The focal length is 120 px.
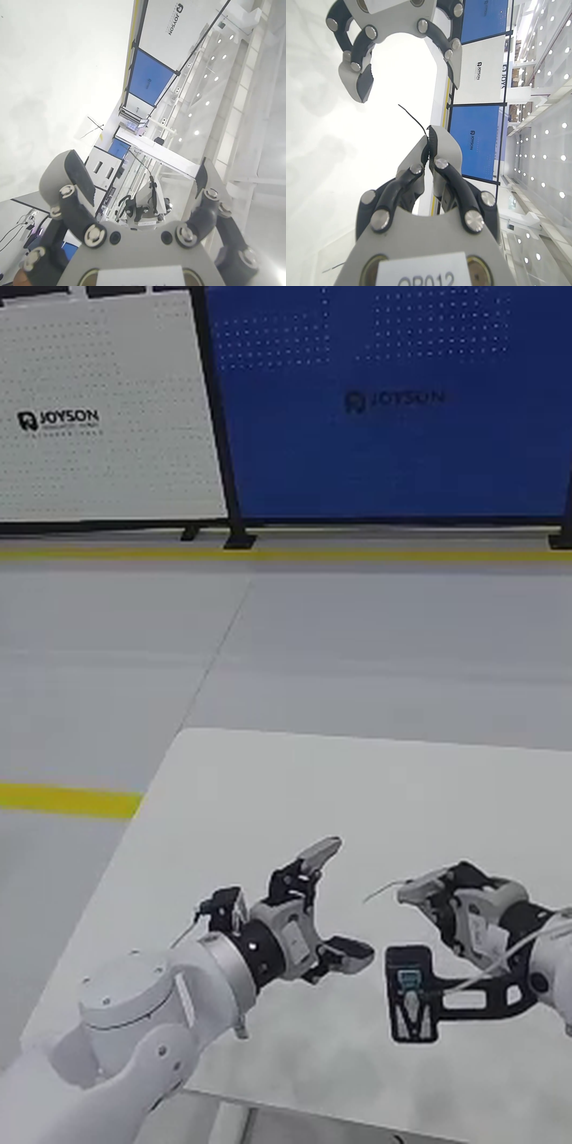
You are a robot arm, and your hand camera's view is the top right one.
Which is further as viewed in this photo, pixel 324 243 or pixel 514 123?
pixel 514 123

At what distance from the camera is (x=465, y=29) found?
206.7 centimetres

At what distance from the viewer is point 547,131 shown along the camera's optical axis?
4078 millimetres

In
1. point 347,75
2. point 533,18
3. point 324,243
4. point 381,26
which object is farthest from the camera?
point 533,18

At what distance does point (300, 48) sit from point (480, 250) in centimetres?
32.6

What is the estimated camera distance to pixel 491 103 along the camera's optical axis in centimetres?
174.2

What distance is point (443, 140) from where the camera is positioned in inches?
4.10

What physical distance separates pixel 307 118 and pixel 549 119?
5994mm

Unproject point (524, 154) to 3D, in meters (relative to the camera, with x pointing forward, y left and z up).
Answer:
(5.182, -4.368, -0.496)

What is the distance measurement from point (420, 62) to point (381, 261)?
19.71 inches

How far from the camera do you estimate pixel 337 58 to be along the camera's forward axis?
23.2cm

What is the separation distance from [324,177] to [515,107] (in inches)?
242.25

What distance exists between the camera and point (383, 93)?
324 mm

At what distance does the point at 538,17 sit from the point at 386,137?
6.859 metres

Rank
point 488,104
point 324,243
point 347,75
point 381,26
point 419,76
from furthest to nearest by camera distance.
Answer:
1. point 488,104
2. point 419,76
3. point 324,243
4. point 347,75
5. point 381,26

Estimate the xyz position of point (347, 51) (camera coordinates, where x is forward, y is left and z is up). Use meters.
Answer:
(0.116, 0.077, 0.089)

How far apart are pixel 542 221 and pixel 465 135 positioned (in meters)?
4.334

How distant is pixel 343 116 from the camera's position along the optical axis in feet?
0.859

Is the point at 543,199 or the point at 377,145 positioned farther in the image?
the point at 543,199

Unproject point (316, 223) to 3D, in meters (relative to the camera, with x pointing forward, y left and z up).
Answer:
(0.261, 0.213, -0.152)

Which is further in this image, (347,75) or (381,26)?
(347,75)

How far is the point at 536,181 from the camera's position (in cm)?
476.4

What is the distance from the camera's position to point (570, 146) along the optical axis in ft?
10.441
